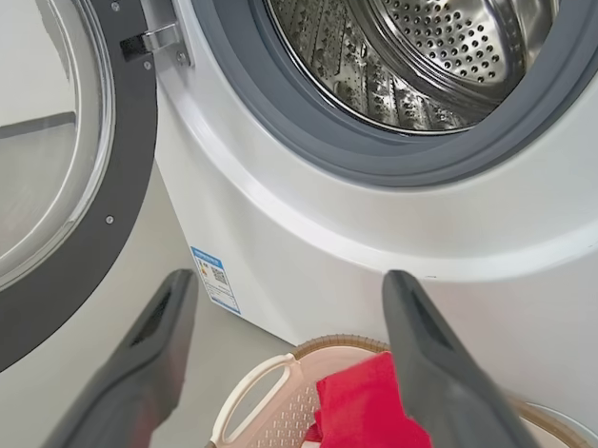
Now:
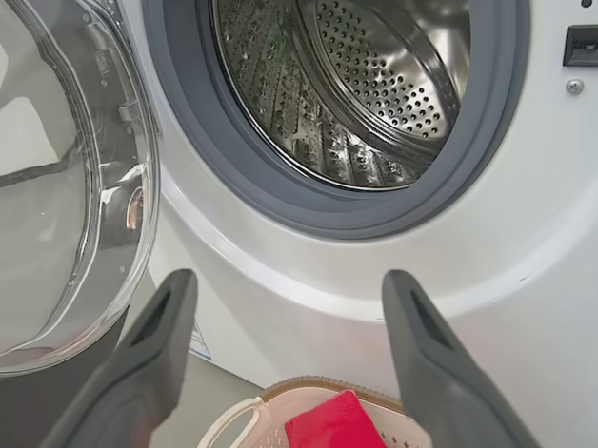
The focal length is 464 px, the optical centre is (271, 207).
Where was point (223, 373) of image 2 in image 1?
[252, 327]
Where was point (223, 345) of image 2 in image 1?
[251, 297]
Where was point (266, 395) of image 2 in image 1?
[297, 352]
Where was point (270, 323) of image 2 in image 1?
[304, 277]
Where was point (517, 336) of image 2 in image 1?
[591, 301]
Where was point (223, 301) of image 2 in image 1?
[250, 252]
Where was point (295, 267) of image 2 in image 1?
[334, 218]
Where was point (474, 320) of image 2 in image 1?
[539, 280]
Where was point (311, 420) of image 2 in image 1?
[346, 381]
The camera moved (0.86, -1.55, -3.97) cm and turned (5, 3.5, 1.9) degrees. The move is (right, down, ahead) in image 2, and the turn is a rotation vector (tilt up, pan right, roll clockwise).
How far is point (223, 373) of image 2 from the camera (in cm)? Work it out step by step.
In image 1: (252, 327)
Lens distortion: small
Without the rotation = (252, 327) rotated by (-5, -3.5, -1.9) degrees = (227, 373)
Parallax in x = 227 − 223 = 4 px, too small to triangulate
Depth by eye ≈ 71.0 cm
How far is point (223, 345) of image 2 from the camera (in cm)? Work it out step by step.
In image 1: (251, 297)
Lens distortion: small
Without the rotation = (251, 297) rotated by (-5, -3.5, -1.9) degrees = (226, 341)
Parallax in y = 341 − 345 = -4 px, too small to triangulate
Depth by eye ≈ 65.0 cm
